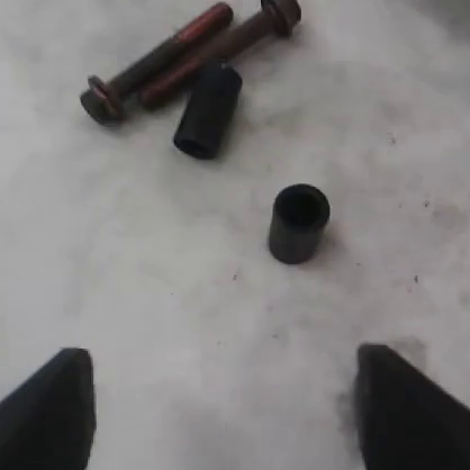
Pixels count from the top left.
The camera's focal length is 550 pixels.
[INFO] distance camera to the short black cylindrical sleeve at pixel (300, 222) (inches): 7
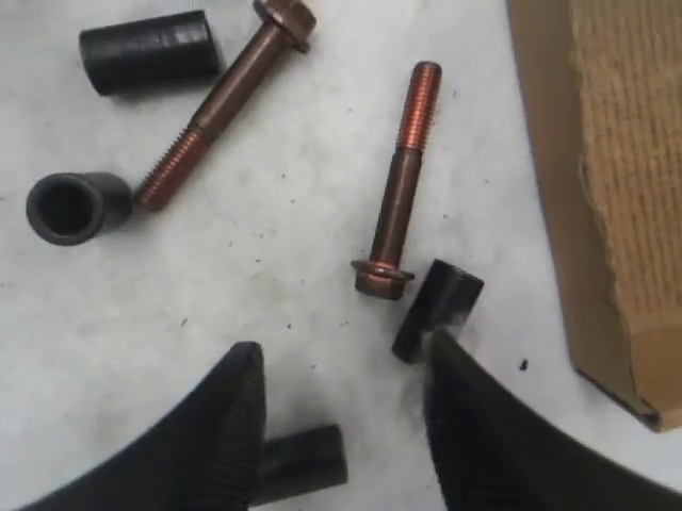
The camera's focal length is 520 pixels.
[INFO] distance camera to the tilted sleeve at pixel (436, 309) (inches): 7
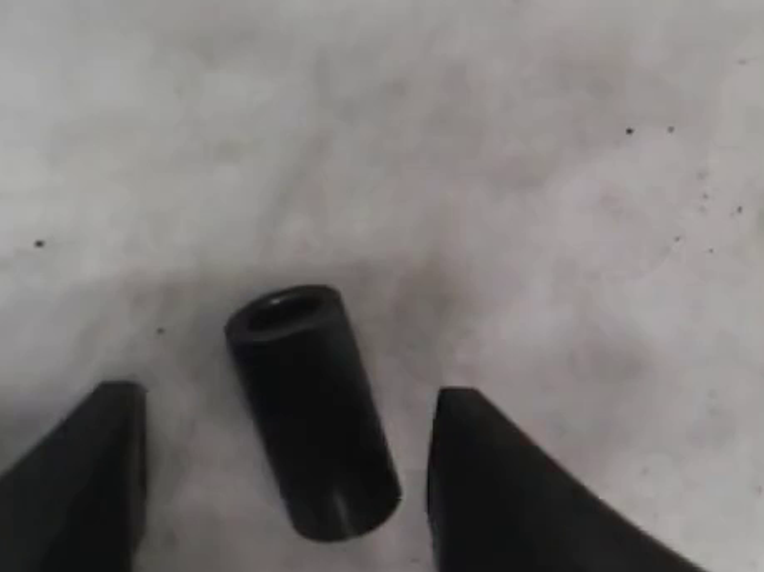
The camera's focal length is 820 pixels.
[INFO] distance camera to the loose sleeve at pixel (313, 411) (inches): 4
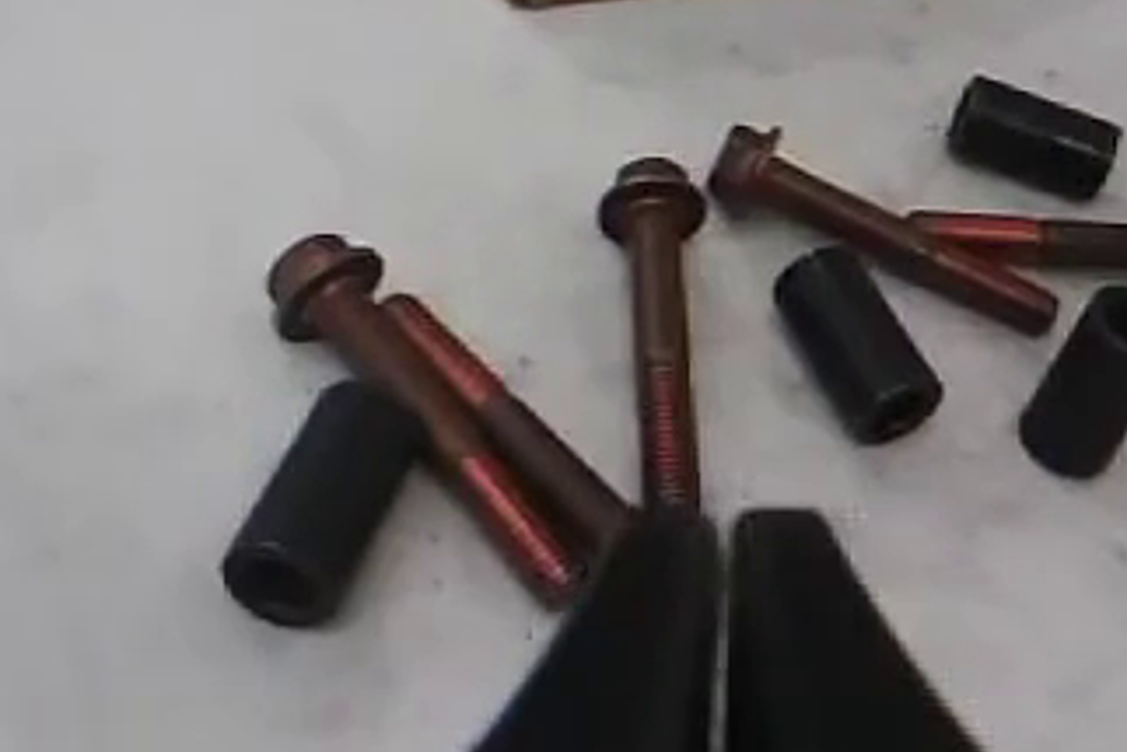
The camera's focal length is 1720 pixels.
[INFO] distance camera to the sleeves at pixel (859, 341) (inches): 12
